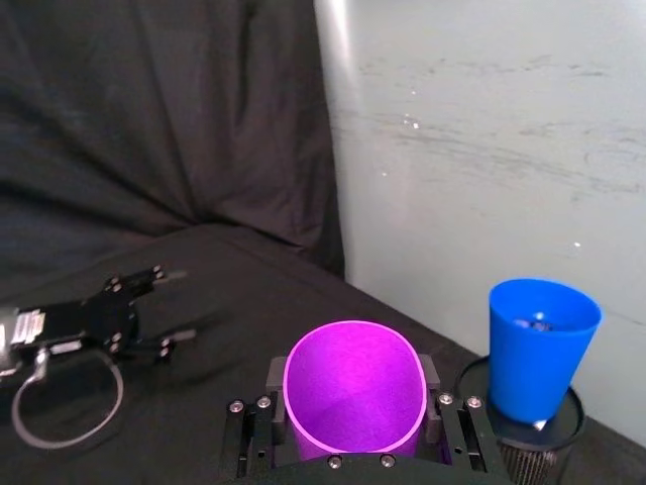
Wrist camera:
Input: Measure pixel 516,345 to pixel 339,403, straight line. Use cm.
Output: ~12.7 centimeters.
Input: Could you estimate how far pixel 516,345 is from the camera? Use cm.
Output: ~23.7 centimeters.
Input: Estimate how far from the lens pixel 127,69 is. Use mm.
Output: ~652 millimeters.
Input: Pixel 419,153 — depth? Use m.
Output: ~0.769 meters.
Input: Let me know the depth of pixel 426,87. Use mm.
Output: ~706 millimeters.
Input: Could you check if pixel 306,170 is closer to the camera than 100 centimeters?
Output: Yep.
